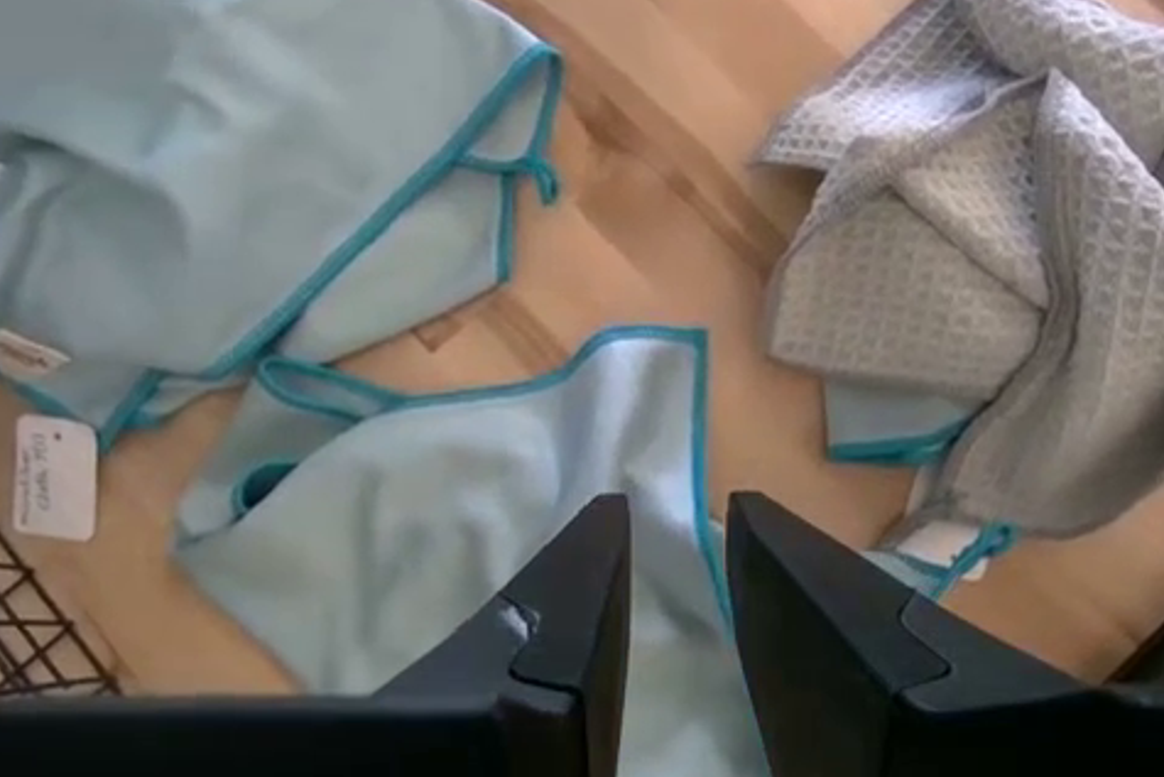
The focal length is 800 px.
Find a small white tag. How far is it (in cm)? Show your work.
Position in the image: (55, 442)
Edges: (52, 534), (58, 419)
Apparent size = sqrt((58 - 52)**2 + (534 - 419)**2) = 115 px
True size ~ 4.8 cm
Distance = focal length * true size / apparent size = 800 * 4.8 / 115 = 33.4 cm
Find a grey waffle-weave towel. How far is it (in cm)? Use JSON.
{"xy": [1101, 248], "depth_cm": 25.2}
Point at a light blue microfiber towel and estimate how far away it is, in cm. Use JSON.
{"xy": [376, 501], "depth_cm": 30.8}
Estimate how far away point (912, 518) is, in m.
0.320
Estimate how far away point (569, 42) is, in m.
0.353
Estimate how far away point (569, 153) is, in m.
0.346
